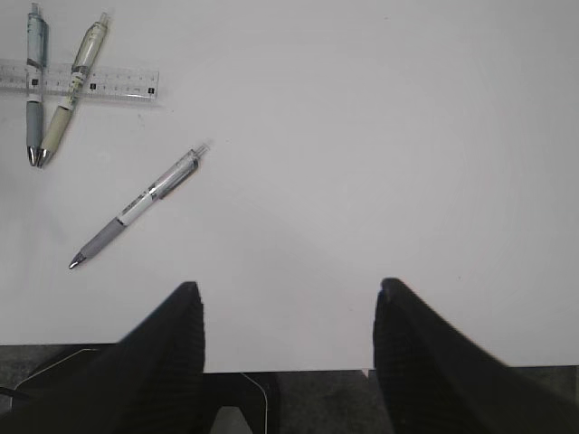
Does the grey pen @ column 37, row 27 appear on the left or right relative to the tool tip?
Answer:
Left.
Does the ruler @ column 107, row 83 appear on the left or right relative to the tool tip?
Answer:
Left.
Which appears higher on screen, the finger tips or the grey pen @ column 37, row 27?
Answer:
The grey pen @ column 37, row 27.
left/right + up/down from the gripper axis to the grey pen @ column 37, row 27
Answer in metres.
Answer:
Left 0.212 metres; up 0.048 metres.
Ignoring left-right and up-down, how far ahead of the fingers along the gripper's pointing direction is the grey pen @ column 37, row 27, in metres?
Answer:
0.326 metres.
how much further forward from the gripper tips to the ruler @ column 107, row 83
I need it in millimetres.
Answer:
299 millimetres.
